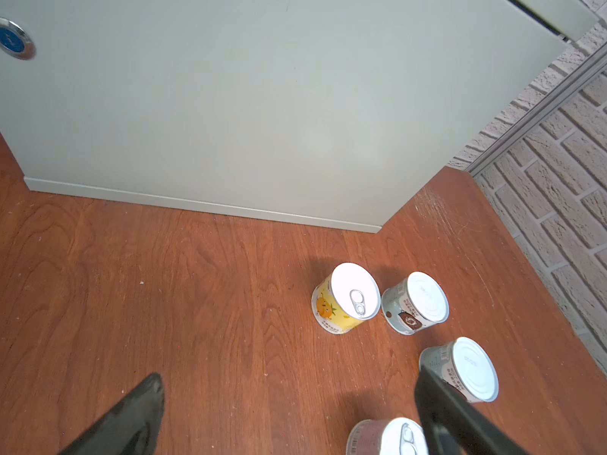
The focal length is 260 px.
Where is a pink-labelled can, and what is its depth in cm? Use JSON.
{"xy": [387, 436], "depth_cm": 25.8}
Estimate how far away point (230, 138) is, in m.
0.30
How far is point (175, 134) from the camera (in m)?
0.28
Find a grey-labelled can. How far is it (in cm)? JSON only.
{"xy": [415, 305], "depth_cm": 36.6}
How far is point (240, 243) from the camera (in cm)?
38.5
